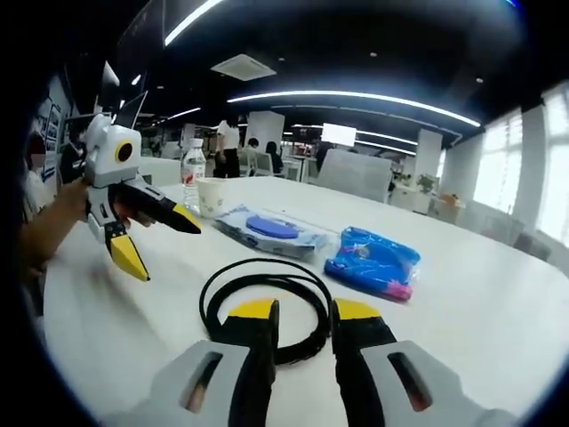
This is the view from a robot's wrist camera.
Report the depth value at the point at (348,62). Answer in meters. 2.29 meters
Is the point at (242,105) or is the point at (161,160) the farther one from the camera? the point at (242,105)
How far does the point at (376,229) lie from the point of view of this shot? Answer in meters. 0.49 meters
Please compare the point at (424,151) and the point at (346,208) and say which is nearer to the camera. the point at (346,208)
Please tell me the depth of the point at (319,242) as seen from the camera. Answer in meters. 0.32 meters
how far the point at (376,229) from the point at (242,105)
Answer in meters. 5.50 meters
